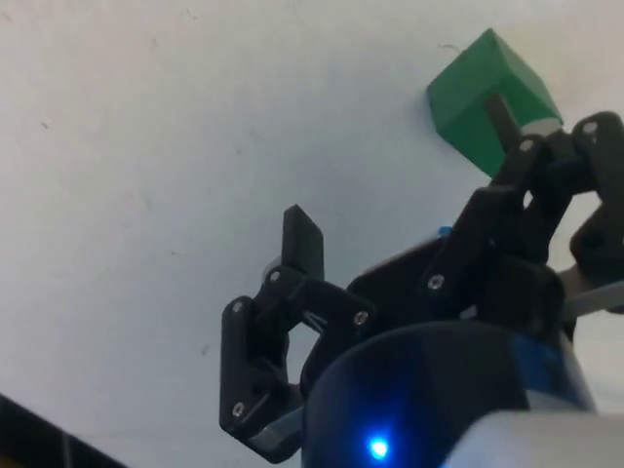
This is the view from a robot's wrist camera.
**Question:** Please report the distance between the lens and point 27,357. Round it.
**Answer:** About 56 cm from the camera.

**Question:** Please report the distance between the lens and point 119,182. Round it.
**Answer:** About 41 cm from the camera.

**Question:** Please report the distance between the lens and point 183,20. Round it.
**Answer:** About 33 cm from the camera.

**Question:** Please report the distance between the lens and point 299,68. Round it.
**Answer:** About 35 cm from the camera.

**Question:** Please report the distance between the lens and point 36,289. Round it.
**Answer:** About 49 cm from the camera.

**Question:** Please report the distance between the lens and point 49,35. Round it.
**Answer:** About 34 cm from the camera.

